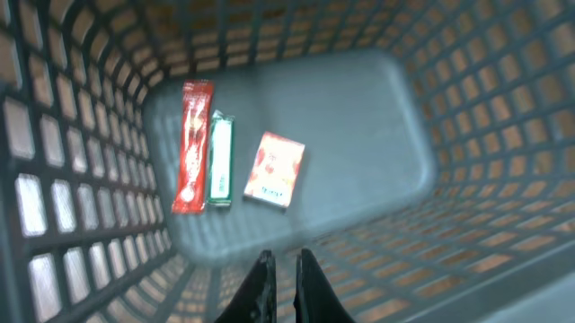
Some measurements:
approx. length of the green snack packet located at (220, 174): 10 cm
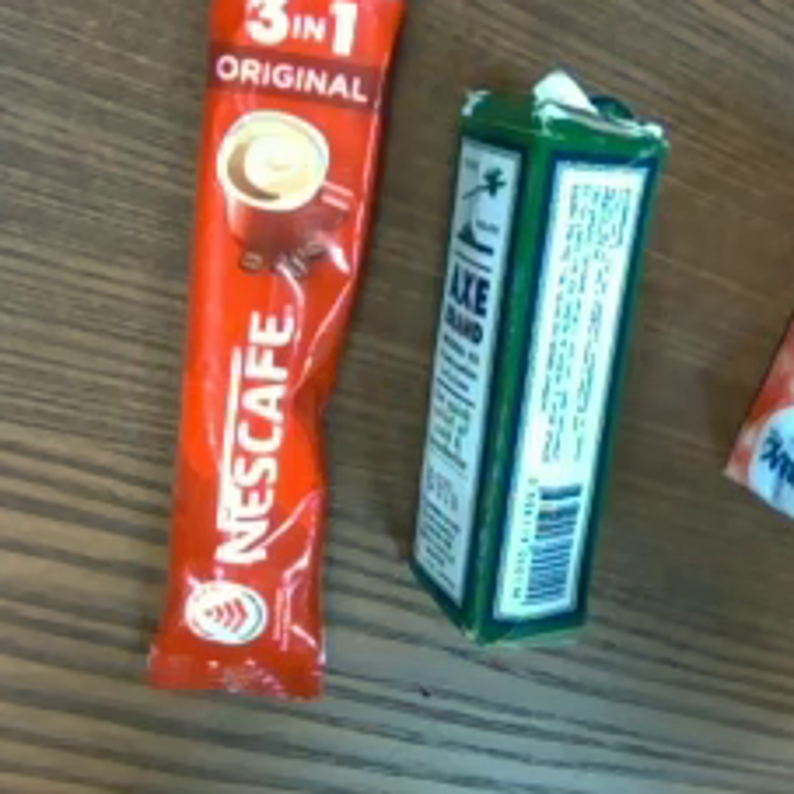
approx. length of the green box: 10 cm
